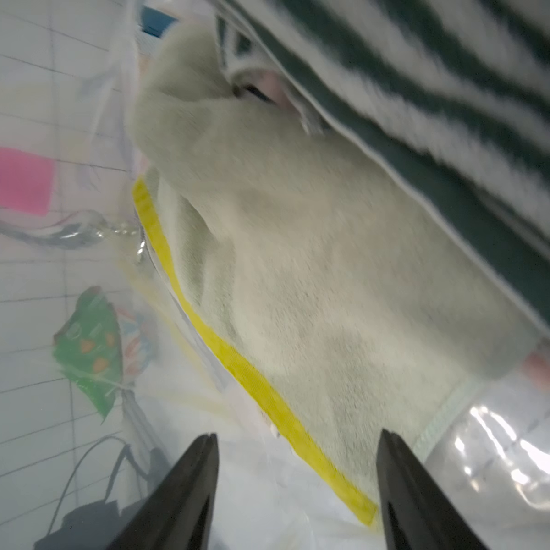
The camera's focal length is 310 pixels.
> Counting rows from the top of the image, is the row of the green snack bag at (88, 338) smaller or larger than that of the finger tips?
The row number is smaller for the green snack bag at (88, 338).
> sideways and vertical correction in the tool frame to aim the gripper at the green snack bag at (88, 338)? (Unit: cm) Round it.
It's 27 cm to the left and 16 cm down.
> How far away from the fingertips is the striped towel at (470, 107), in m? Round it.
approx 0.12 m
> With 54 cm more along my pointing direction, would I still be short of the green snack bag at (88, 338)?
No
